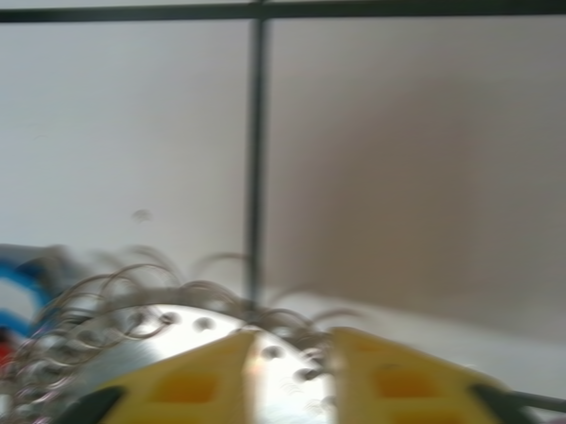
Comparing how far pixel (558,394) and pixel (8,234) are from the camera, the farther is pixel (8,234).
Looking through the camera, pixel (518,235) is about 94 mm away.
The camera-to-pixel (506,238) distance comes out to 94 mm.
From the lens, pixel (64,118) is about 117 mm away.
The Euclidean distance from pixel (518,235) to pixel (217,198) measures 81 mm.
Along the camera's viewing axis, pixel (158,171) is 113 mm out.
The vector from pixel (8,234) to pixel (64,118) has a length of 50 mm.
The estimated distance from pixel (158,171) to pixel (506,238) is 99 mm.
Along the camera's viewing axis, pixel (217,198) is 110 mm out.
